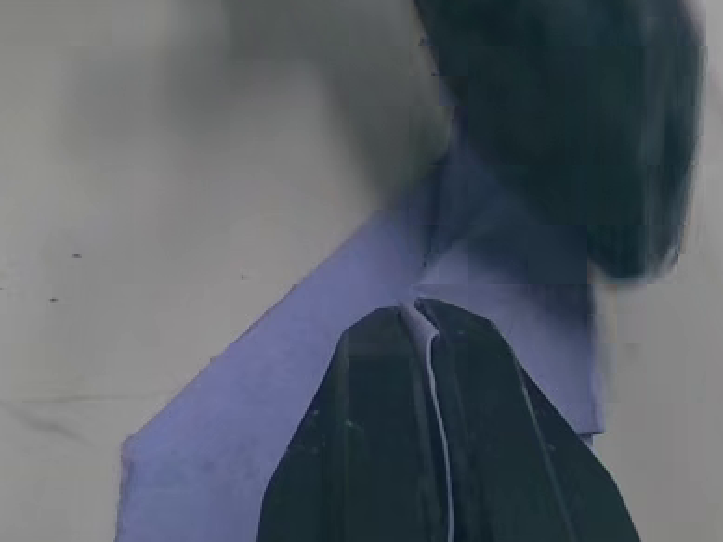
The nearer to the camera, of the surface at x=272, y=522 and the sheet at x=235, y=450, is the surface at x=272, y=522.
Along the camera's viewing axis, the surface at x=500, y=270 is 118mm out.
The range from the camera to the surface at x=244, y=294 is 112mm.
